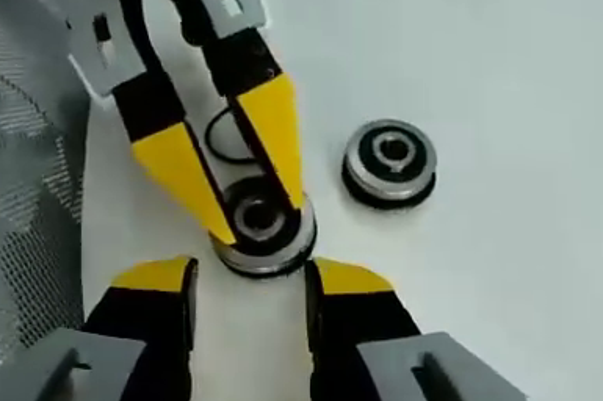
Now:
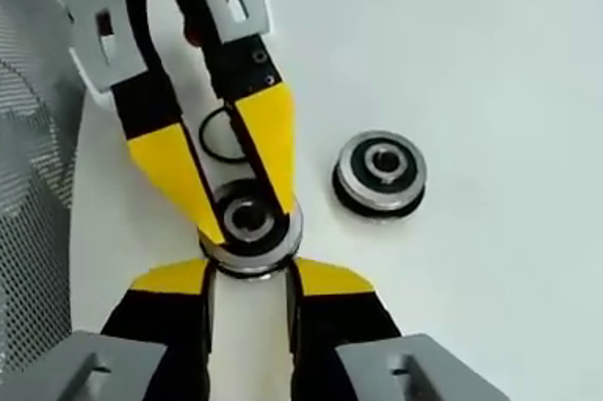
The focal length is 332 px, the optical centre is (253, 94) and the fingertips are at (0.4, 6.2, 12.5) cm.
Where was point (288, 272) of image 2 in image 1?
[304, 270]
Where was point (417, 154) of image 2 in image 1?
[425, 140]
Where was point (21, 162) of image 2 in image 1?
[29, 178]
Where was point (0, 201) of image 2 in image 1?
[10, 216]
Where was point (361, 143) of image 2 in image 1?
[367, 132]
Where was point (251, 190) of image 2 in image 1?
[260, 188]
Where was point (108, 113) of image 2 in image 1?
[112, 117]
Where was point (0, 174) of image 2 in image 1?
[9, 190]
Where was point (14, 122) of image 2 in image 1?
[22, 142]
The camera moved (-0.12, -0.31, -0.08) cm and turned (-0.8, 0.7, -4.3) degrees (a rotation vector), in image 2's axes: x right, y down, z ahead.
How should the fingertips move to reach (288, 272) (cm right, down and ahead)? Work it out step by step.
In image 1: (304, 270)
Lens distortion: too large to triangulate
Depth: about 11.2 cm
Right of the camera: about 1.3 cm
Down from the camera: about 6.7 cm
Offset = (right, down, depth) - fingertips = (1.3, 6.7, 11.2) - (0.4, 6.2, 12.5) = (0.9, 0.5, -1.3) cm
Between the fingers? yes
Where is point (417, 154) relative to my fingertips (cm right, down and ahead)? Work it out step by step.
In image 1: (425, 140)
Lens distortion: too large to triangulate
Depth: about 13.7 cm
Right of the camera: about 7.5 cm
Down from the camera: about 2.7 cm
Offset = (right, down, depth) - fingertips = (7.5, 2.7, 13.7) - (0.4, 6.2, 12.5) = (7.1, -3.5, 1.2) cm
Between the fingers? no
